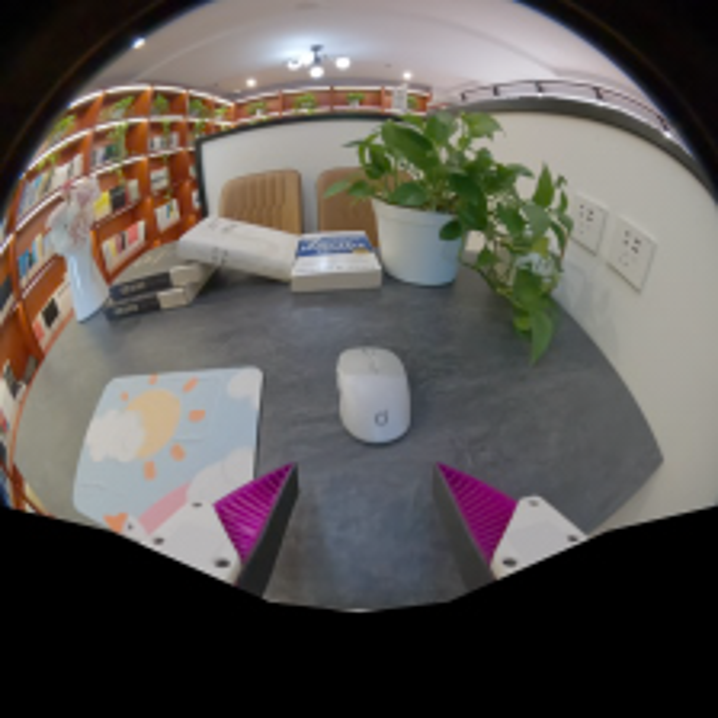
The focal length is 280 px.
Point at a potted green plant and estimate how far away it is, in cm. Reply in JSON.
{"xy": [431, 184], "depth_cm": 28.9}
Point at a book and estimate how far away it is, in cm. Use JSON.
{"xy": [325, 261], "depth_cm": 43.9}
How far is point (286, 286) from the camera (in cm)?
43.8
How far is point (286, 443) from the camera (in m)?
0.232
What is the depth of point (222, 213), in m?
1.093
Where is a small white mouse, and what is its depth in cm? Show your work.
Pixel: (376, 405)
Edge pixels: (341, 394), (408, 394)
Size in pixels = 408 - 341 = 67 px
True size ≈ 5.7 cm
Distance from the camera = focal length · true size / size in pixels = 280 · 5.7 / 67 = 23.8 cm
